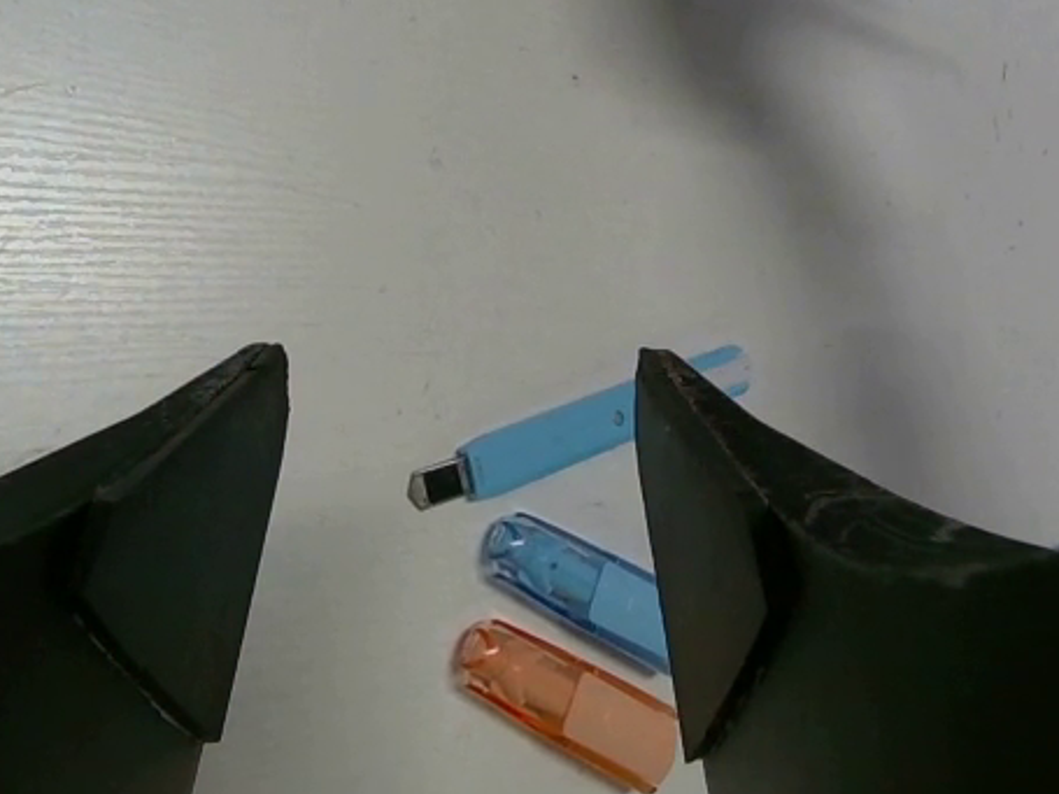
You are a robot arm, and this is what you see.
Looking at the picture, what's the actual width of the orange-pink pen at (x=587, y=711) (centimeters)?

2.4 cm.

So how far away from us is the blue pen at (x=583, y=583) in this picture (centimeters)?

27.2 cm.

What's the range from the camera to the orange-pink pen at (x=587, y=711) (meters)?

0.264 m.

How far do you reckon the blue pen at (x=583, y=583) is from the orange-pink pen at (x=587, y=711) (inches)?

1.4 in.

